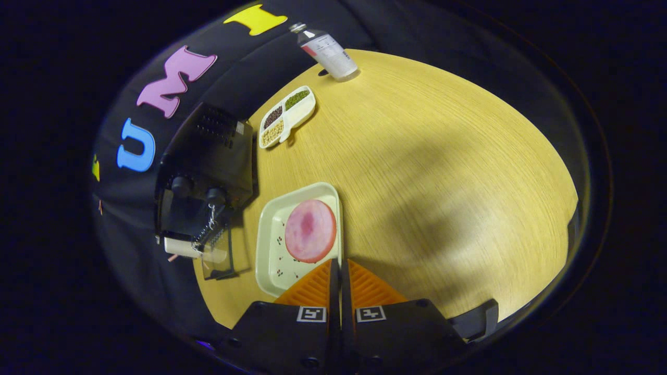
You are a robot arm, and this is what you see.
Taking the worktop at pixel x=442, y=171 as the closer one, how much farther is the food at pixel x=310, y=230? ~0.05 meters
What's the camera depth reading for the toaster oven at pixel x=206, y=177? ~0.20 meters
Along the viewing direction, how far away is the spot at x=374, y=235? ~0.16 meters
